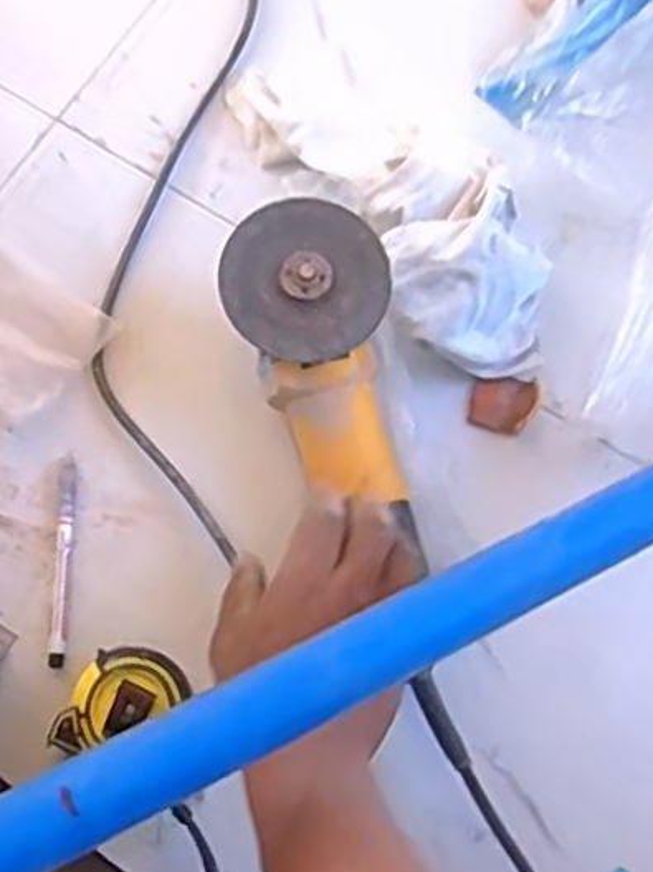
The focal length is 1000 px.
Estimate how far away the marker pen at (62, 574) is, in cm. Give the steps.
Edges: (69, 454), (56, 670)
Real span across the line of sight ≈ 13.6 cm
Apparent span = √((69 − 56)² + (670 − 454)²) = 216 px
Depth = focal length × real span / apparent span = 1000 × 13.6 / 216 = 63.0 cm
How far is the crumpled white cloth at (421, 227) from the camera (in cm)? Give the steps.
Edges: (262, 70), (534, 381)
Real span across the line of sight ≈ 27.8 cm
Apparent span = √((534 − 262)² + (381 − 70)²) = 413 px
Depth = focal length × real span / apparent span = 1000 × 27.8 / 413 = 67.3 cm
